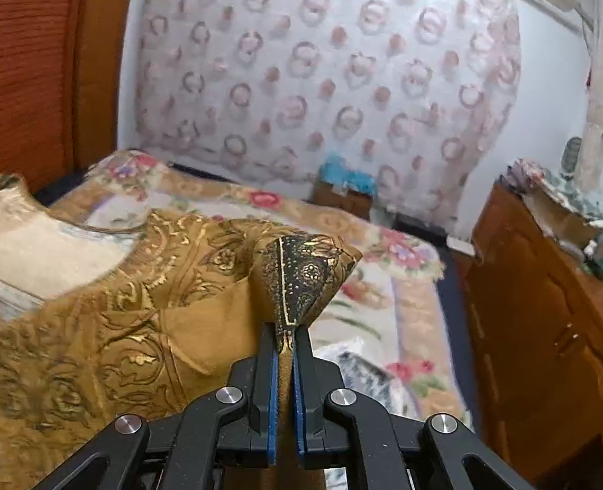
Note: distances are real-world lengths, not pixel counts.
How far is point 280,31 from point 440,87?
3.009ft

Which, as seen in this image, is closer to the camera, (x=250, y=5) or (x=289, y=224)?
(x=289, y=224)

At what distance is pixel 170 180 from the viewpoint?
1175 mm

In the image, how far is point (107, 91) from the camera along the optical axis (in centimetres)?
155.4

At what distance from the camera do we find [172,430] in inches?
2.56

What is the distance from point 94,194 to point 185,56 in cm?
118.4

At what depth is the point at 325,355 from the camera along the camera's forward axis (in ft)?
2.24

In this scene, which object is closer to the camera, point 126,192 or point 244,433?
point 244,433

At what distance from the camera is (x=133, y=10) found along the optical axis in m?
1.45

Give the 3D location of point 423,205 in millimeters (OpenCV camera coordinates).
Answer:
(719, -230, 1804)

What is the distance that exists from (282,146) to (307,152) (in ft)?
0.49

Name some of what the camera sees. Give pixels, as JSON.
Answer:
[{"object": "wooden dresser", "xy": [572, 346]}]

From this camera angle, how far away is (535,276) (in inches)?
44.26

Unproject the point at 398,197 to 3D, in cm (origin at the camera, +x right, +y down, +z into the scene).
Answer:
(56.4, -27.7, 181.7)

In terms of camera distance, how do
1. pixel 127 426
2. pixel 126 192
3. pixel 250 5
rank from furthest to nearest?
pixel 250 5 > pixel 126 192 > pixel 127 426

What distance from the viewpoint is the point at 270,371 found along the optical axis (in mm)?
87

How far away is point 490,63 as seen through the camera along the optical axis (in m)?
1.33

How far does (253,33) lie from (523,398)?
2162mm
